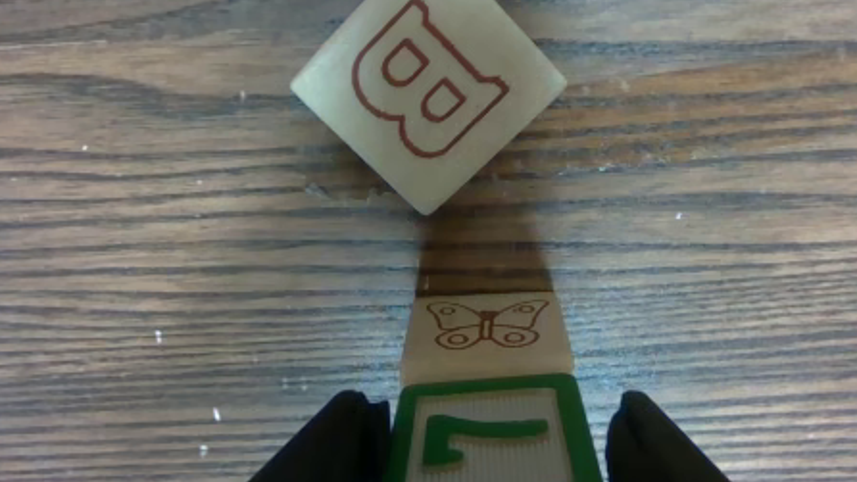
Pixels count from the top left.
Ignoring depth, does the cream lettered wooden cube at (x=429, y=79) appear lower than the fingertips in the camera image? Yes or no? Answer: No
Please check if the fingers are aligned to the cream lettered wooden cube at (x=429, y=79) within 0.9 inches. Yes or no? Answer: No
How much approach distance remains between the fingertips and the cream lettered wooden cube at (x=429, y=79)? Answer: 0.8 inches
